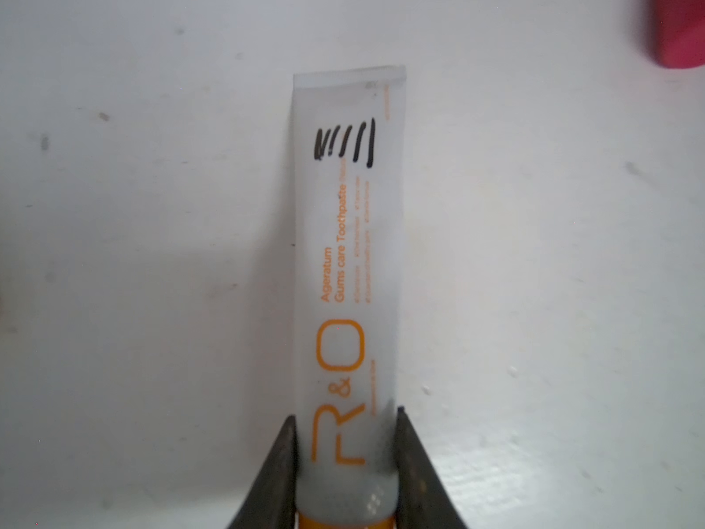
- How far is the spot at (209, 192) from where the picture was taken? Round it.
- 12 centimetres
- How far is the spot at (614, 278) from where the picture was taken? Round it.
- 14 centimetres
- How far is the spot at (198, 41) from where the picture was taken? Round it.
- 13 centimetres
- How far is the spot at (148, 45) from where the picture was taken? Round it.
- 13 centimetres
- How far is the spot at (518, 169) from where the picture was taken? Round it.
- 14 centimetres
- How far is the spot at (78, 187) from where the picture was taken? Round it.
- 12 centimetres
